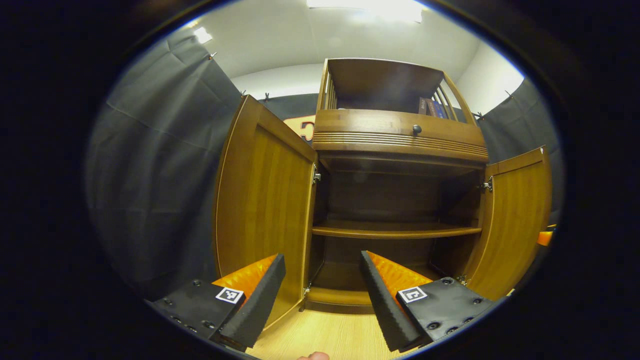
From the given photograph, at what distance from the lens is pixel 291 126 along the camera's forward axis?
1.031m

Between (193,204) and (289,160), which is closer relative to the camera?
(289,160)

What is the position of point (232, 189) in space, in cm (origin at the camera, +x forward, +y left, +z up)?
(15.8, 9.7, -0.8)

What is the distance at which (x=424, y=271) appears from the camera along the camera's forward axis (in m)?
0.532

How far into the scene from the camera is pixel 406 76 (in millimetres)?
552

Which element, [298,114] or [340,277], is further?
[298,114]

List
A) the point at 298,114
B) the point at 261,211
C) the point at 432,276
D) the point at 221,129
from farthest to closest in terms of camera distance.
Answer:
the point at 298,114
the point at 221,129
the point at 432,276
the point at 261,211

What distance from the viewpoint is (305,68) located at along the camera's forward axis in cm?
174.9

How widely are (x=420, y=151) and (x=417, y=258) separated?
0.656 metres

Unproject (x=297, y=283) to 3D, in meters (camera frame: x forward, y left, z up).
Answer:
(0.356, 0.061, -0.314)

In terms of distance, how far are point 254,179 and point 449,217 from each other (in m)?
0.764

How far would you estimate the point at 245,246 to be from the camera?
17.9 centimetres

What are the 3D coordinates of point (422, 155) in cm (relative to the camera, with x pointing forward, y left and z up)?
(35.7, -27.3, 8.3)

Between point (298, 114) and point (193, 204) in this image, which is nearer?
point (193, 204)

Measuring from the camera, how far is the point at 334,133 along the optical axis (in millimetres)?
419

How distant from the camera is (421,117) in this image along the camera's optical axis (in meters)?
0.368

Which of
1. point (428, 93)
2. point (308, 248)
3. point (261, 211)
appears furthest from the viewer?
point (428, 93)

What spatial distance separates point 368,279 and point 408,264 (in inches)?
31.27

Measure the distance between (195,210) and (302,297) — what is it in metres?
0.746

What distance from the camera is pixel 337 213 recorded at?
0.737 meters

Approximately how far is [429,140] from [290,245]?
18.37 inches

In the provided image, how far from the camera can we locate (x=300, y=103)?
3.574 ft

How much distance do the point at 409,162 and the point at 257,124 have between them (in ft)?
1.258
